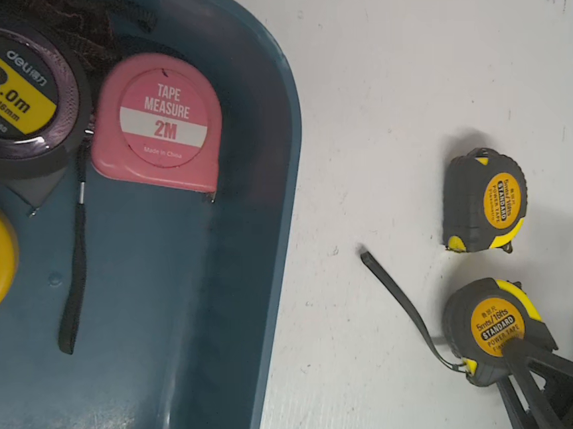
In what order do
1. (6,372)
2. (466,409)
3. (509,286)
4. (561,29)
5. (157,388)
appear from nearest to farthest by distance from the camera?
(6,372) < (157,388) < (509,286) < (466,409) < (561,29)

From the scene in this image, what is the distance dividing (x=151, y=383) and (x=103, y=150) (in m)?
0.13

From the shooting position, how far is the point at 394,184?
0.35 m

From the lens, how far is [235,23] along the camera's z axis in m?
0.19

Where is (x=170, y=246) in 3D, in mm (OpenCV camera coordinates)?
(-63, 17, 249)

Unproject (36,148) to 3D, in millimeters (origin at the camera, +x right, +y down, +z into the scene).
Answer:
(-97, -24, 173)

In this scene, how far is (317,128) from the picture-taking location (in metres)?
0.30

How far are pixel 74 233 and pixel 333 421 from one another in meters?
0.22

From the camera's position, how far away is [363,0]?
31.8 centimetres

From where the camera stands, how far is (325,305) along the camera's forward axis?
320 mm

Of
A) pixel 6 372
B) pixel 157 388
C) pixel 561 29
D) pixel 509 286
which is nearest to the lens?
pixel 6 372

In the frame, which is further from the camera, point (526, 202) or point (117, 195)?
point (526, 202)

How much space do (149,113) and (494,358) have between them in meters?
0.30

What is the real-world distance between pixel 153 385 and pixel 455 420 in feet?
0.95

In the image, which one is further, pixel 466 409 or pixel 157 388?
pixel 466 409

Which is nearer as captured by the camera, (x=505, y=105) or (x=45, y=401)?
(x=45, y=401)

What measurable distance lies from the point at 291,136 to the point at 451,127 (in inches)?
8.82

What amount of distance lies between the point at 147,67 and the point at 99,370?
14.6cm

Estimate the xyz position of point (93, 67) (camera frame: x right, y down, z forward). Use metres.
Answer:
(-0.086, -0.062, 0.199)

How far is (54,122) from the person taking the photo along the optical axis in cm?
17.5

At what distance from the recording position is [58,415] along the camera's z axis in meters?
0.23

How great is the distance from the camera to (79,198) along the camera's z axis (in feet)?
0.72

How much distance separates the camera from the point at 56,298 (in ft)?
0.73
